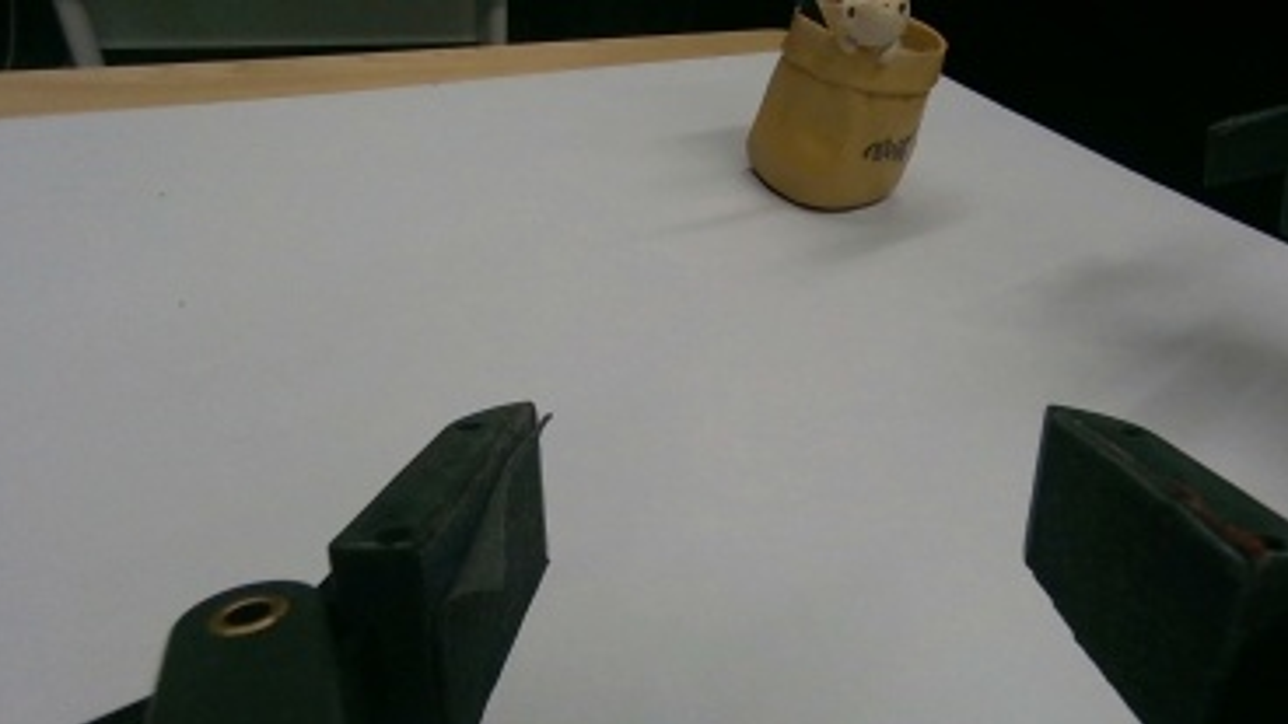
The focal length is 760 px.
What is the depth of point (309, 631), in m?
0.06
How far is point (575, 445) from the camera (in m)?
0.23
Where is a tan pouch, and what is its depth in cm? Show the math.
Location: (831, 145)
Edge pixels: (770, 79), (914, 134)
Size in the image = √((914 - 770)² + (134 - 79)²) = 154 px
True size ≈ 7.5 cm
Distance = focal length × true size / size in the image = 760 × 7.5 / 154 = 37.0 cm
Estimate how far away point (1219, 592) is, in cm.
7.0
